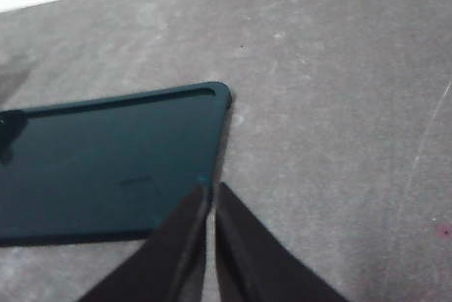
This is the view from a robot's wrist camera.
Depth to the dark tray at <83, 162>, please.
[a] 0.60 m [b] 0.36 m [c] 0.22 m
b
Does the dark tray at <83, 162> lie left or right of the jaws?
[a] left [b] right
a
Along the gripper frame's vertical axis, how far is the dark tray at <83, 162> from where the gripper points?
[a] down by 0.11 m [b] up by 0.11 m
a
